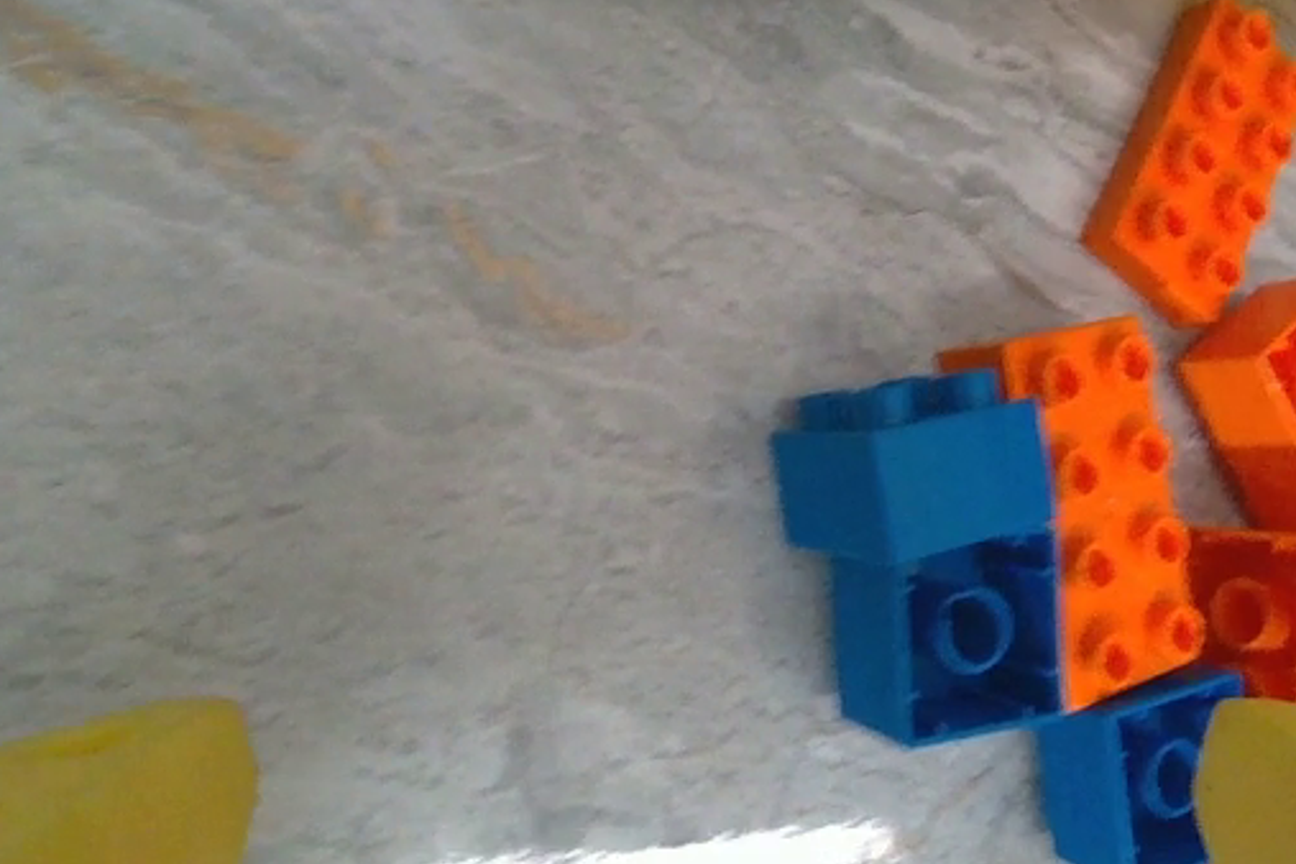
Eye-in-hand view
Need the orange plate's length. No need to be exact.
approx. 0.06 m

